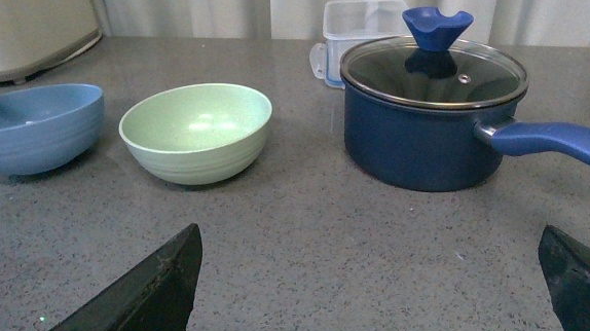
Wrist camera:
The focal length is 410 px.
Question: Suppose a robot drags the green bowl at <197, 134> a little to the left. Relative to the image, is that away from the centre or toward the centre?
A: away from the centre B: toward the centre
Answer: A

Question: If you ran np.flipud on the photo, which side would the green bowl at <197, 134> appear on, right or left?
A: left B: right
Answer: A

